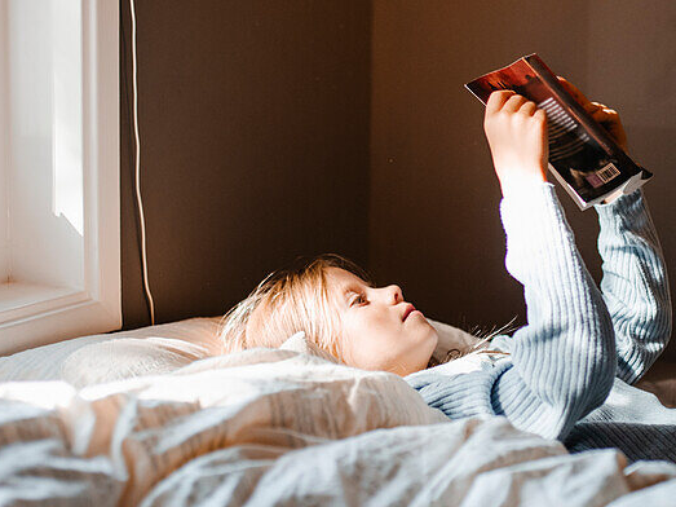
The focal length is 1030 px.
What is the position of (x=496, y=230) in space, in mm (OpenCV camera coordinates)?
(353, -50, 2265)

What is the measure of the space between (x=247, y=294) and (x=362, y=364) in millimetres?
547

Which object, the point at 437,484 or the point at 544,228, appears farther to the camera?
the point at 544,228

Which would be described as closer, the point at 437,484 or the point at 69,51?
the point at 437,484

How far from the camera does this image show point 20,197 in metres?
1.68

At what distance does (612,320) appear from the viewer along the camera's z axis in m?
1.34

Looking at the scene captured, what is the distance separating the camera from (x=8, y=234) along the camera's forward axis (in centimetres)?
169

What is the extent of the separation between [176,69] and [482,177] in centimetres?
77

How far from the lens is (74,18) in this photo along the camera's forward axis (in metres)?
1.58

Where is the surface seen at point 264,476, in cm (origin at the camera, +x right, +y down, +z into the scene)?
(-6, 17, 81)

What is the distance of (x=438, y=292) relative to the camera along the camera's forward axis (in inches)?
92.8

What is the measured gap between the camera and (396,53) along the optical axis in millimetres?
2323

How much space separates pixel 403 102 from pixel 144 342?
105cm

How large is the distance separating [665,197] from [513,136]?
2.86ft

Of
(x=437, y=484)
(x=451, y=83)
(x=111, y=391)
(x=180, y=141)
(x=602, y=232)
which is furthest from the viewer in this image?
(x=451, y=83)

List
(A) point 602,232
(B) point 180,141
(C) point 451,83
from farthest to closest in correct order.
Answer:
(C) point 451,83 → (B) point 180,141 → (A) point 602,232

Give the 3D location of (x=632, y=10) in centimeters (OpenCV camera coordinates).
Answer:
(60, -50, 206)

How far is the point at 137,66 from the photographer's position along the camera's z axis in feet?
5.60

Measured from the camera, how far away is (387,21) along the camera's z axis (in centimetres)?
232

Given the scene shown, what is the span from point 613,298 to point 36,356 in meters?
0.82

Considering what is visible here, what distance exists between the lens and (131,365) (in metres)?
1.39

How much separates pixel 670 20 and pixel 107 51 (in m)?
1.10
